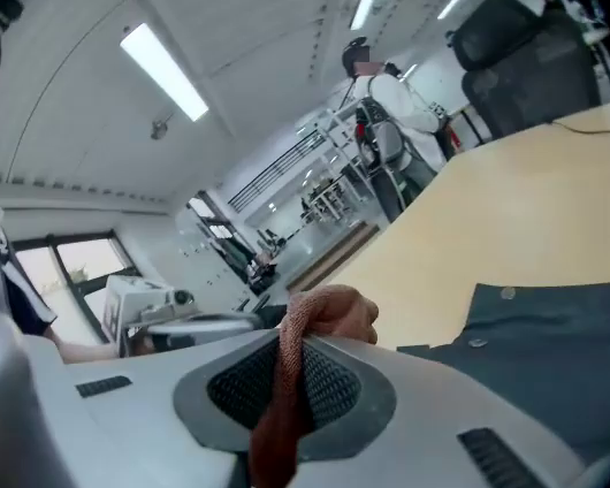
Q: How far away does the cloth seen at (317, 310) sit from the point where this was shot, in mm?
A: about 102 millimeters
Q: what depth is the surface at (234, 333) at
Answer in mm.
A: about 116 millimeters
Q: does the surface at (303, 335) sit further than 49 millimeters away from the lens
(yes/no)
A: yes
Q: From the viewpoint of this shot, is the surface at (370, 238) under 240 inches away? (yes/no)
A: yes
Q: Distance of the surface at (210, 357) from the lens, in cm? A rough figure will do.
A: about 6 centimeters
